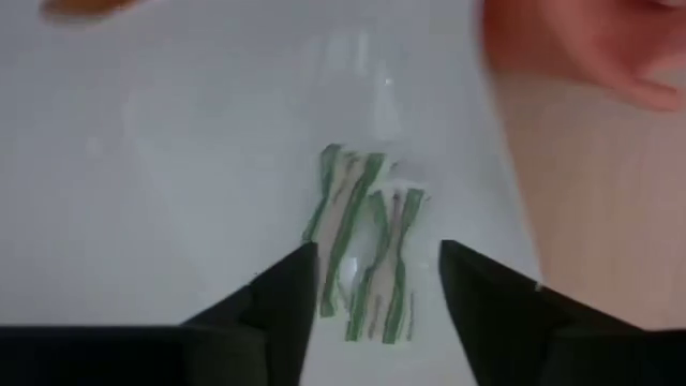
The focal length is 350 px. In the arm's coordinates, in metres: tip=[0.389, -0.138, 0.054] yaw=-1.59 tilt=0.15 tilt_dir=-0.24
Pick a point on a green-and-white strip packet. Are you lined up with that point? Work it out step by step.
Green-and-white strip packet: at (382, 305)
Where the gripper would land: (364, 212)
Offset right in the image ≈ 0.009 m
Offset up in the image ≈ -0.047 m
Image right, in the arm's axes = (cos(yaw), sin(yaw)) = (cos(-1.59), sin(-1.59)) = (-0.019, -1.000)
Image up, in the arm's axes = (-sin(yaw), cos(yaw)) = (1.000, -0.019)
Move = offset right × image right + offset up × image up = 0.009 × (-0.019, -1.000) + (-0.047) × (1.000, -0.019) = (-0.047, -0.008) m
Goal = tip + move = (0.389, -0.138) + (-0.047, -0.008) = (0.342, -0.146) m
Length of the move = √((-0.047)² + (-0.008)²) = 0.048 m
Lined up (within 0.02 m)? 0.048 ≥ 0.02, so no
